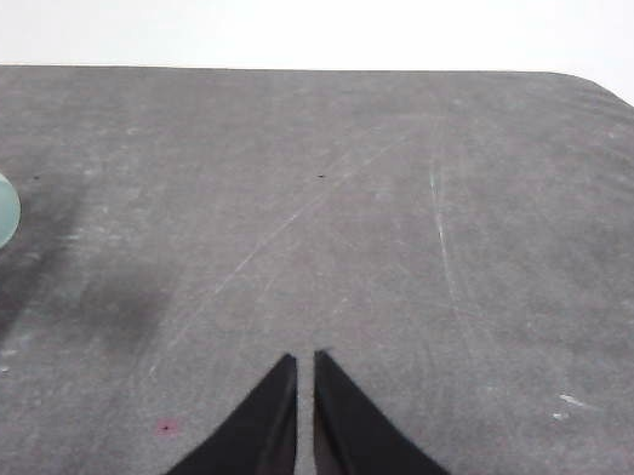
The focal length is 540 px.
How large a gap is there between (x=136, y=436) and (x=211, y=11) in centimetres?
54.3

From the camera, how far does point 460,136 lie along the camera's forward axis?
0.540 meters

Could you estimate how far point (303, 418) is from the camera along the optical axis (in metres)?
0.255

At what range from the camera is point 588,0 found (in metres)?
0.678

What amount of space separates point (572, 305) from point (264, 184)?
235mm

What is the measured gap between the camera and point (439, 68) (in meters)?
0.709

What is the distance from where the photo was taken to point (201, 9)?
2.115 ft

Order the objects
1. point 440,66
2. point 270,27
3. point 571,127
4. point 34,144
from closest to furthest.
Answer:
1. point 34,144
2. point 571,127
3. point 270,27
4. point 440,66

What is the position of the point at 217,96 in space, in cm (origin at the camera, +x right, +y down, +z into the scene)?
(-10.9, -15.5, 59.8)

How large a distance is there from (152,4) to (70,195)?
33.5cm

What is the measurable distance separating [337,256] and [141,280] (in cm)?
12.5

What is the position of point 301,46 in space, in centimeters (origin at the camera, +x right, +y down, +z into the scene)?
(-2.0, -23.6, 67.8)

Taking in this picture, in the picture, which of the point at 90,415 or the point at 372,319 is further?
the point at 372,319

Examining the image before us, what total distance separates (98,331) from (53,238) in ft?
0.332

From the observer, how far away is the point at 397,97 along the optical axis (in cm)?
62.8

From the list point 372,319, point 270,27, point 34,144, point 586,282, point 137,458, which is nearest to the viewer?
point 137,458

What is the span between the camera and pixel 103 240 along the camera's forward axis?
360mm

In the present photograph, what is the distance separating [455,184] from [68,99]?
398 mm

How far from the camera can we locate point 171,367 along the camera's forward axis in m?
0.273

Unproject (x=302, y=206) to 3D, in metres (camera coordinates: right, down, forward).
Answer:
(-0.011, -0.023, 0.412)

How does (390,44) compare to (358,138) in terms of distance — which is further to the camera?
(390,44)

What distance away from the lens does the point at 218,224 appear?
0.384m

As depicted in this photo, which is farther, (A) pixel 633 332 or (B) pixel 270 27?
(B) pixel 270 27
